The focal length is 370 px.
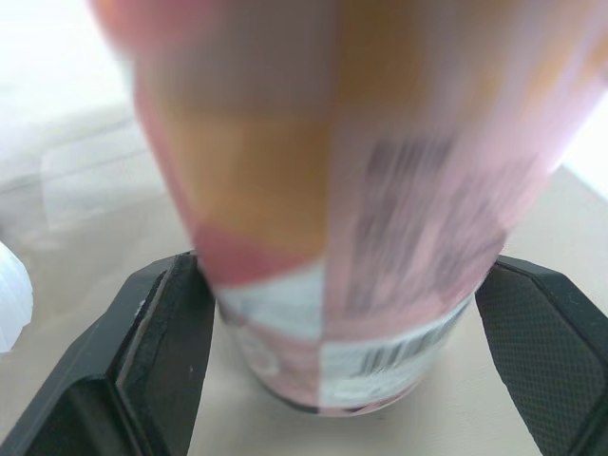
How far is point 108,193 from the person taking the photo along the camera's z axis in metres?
0.142

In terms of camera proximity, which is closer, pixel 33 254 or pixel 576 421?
pixel 576 421

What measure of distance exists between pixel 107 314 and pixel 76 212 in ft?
0.299

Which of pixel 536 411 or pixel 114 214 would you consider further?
pixel 114 214

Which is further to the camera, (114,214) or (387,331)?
(114,214)

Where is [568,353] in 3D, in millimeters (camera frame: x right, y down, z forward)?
(45, 22, 63)

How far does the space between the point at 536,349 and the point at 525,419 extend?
1.5cm

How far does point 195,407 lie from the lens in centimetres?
7.2

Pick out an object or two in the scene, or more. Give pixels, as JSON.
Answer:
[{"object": "pink tube", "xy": [332, 189]}]

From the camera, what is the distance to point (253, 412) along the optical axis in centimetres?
8.2

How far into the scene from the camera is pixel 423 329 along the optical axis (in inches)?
2.92

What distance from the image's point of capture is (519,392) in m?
0.074

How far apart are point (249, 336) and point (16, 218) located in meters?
0.116

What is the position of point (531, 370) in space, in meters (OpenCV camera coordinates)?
(0.044, 0.027, 0.071)

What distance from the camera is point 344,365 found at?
7.0cm

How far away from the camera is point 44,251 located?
4.91 inches

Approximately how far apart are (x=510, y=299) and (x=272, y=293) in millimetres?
50

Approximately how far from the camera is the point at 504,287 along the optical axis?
0.078 meters
